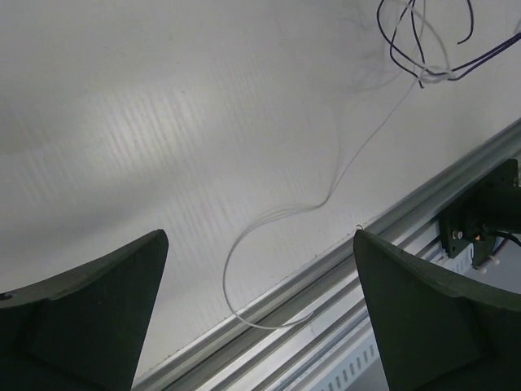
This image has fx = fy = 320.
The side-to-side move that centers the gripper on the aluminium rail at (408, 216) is 0.17 metres right.
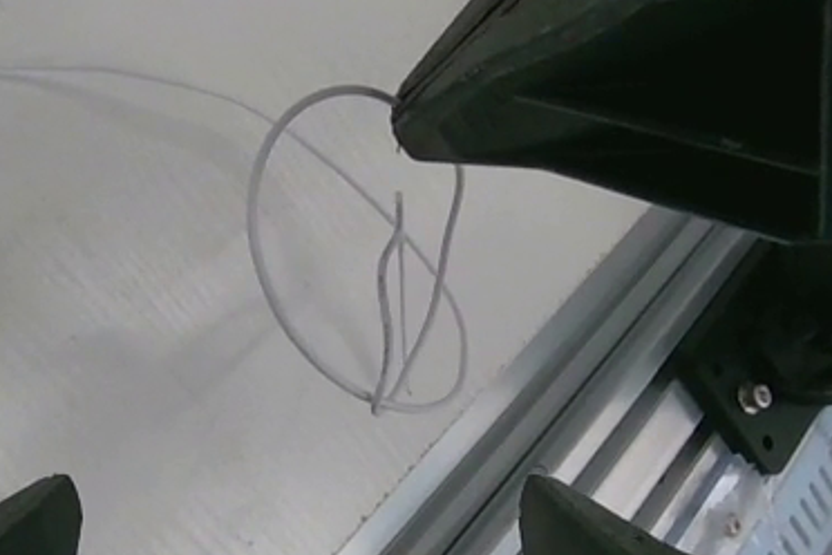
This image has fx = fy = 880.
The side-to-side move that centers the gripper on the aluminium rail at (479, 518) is 0.06 metres right.
